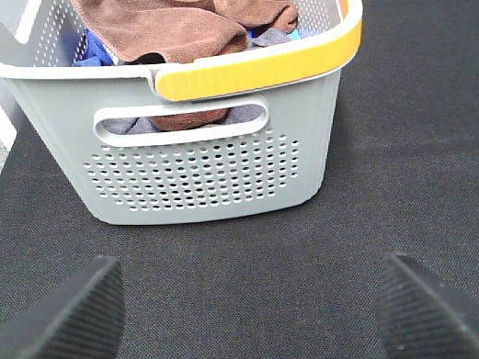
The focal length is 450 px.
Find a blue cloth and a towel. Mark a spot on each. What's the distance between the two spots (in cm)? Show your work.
Blue cloth: at (96, 50), depth ≈ 49.1 cm
Towel: at (164, 19), depth ≈ 44.5 cm
Offset across the image ≈ 8.4 cm
Depth offset = 49.1 - 44.5 = 4.6 cm
Straight-line distance = √(offset across the image² + depth offset²) = √(8.4² + 4.6²) = 9.6 cm
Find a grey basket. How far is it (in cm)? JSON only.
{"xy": [206, 165], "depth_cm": 35.8}
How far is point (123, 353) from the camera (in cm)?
35.6
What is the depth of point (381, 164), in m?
0.465
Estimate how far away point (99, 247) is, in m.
0.420
